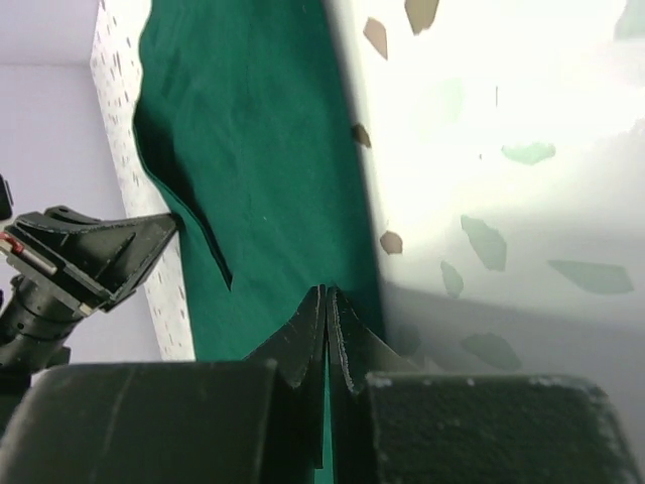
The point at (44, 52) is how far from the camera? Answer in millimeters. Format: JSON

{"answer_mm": 598}

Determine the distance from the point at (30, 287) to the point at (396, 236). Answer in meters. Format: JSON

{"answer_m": 0.340}

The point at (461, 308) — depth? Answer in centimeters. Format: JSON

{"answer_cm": 10.8}

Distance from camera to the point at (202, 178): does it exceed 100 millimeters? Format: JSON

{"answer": true}

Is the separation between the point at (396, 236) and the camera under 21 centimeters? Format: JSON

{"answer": true}

